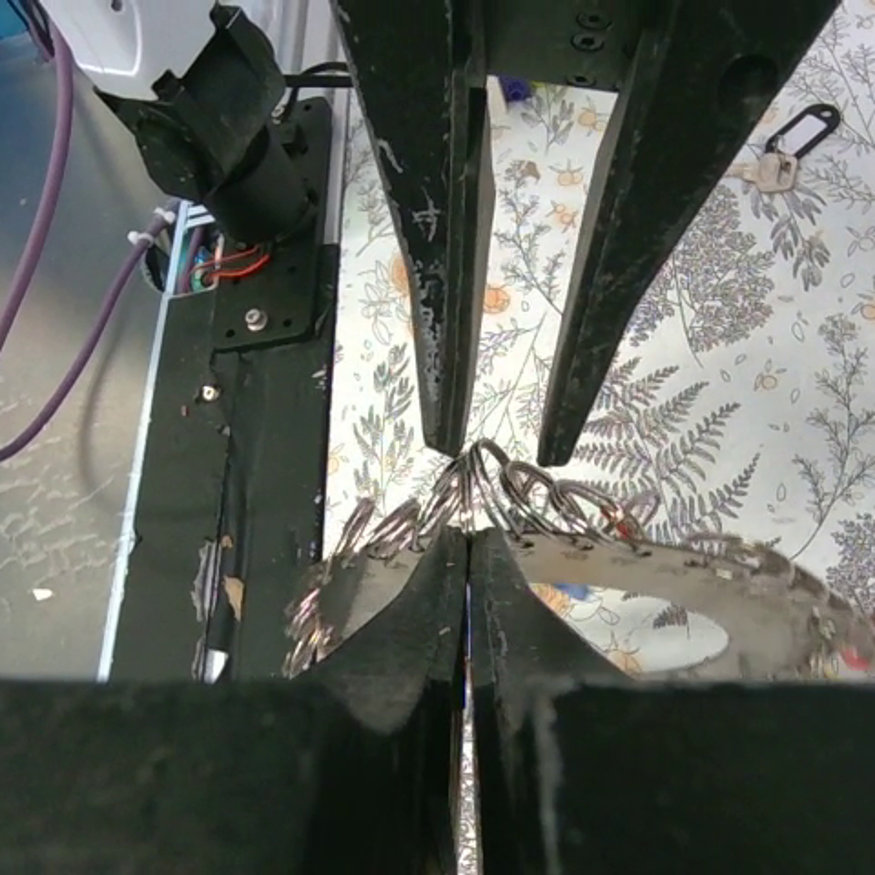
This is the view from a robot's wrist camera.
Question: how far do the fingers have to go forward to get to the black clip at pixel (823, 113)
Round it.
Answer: 35 cm.

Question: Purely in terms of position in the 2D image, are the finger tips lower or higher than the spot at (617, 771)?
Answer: Higher.

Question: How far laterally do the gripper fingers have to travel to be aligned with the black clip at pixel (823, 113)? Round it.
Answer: Right by 20 cm.

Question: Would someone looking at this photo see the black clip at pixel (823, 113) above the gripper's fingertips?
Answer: Yes.

